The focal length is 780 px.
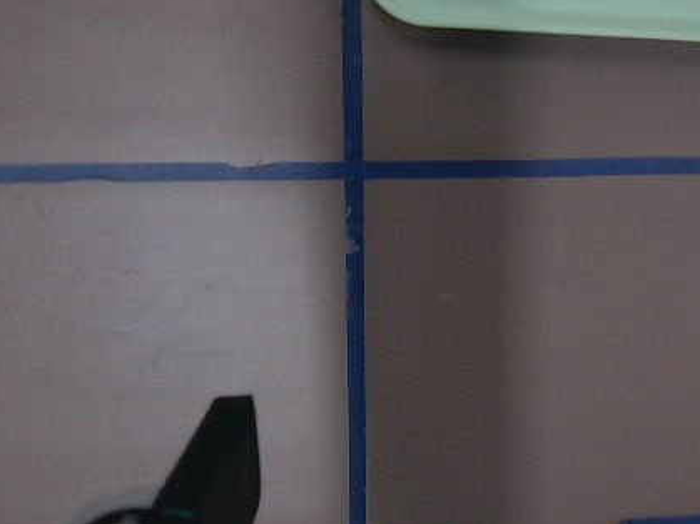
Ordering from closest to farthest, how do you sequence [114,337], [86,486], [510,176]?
[510,176], [114,337], [86,486]

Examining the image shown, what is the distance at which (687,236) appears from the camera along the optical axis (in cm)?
41.3

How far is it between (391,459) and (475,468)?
0.051 meters

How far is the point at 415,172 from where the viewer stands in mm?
400

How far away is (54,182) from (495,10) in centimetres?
23.2

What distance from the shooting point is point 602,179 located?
1.316 feet

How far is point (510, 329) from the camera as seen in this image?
17.07 inches

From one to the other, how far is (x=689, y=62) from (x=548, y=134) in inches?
3.14

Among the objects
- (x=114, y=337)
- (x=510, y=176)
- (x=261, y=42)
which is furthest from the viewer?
(x=114, y=337)

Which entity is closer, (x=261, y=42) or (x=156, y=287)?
(x=261, y=42)

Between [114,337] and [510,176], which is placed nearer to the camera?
[510,176]

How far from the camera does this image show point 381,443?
460mm

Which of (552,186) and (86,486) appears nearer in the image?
(552,186)

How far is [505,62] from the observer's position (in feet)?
1.243

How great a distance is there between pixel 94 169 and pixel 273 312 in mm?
115

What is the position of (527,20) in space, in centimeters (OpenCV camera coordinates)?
(8.5, -11.6, 36.5)

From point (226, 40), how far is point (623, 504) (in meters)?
0.360

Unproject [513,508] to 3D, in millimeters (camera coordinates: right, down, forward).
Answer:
(100, 151, 479)

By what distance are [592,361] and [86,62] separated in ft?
1.016

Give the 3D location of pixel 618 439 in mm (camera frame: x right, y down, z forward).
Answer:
(161, 107, 461)

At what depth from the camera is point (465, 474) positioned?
469 millimetres

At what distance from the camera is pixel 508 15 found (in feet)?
1.200

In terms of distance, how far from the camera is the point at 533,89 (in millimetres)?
384
